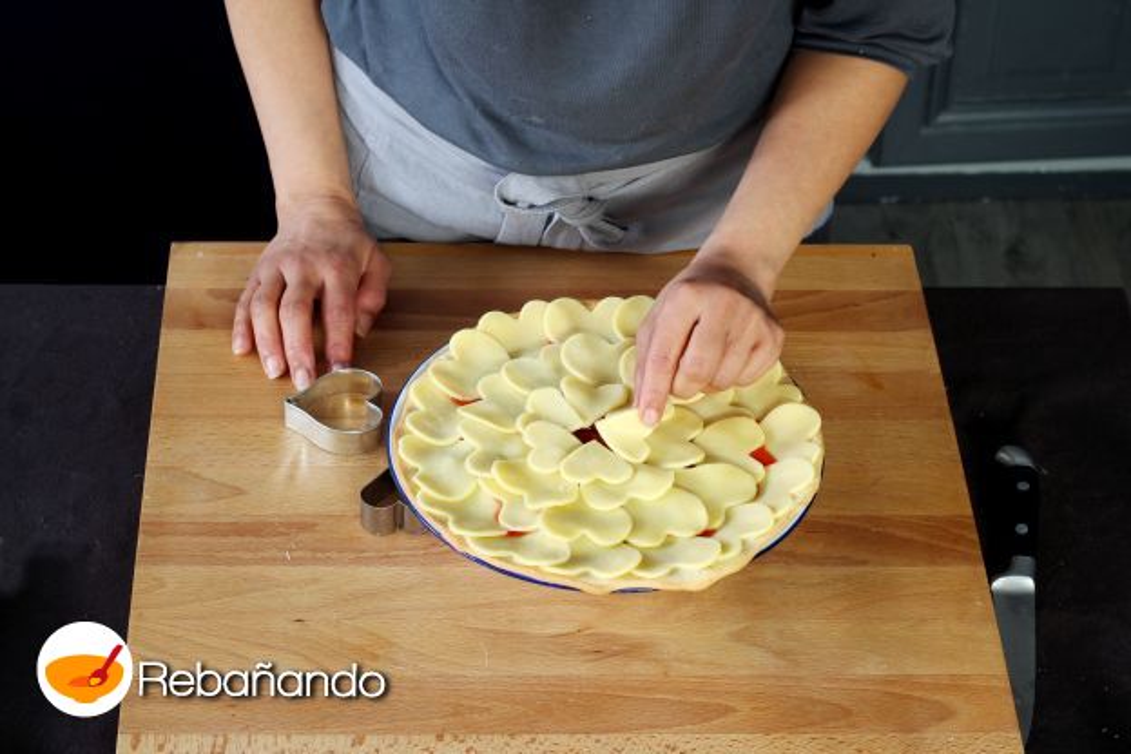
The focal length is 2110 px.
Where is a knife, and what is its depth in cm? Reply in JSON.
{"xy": [1019, 577], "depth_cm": 150.2}
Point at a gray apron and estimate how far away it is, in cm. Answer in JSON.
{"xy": [515, 200], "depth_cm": 143.6}
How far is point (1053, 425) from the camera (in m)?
1.799
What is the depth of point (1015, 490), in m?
1.565
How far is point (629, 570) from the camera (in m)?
1.167
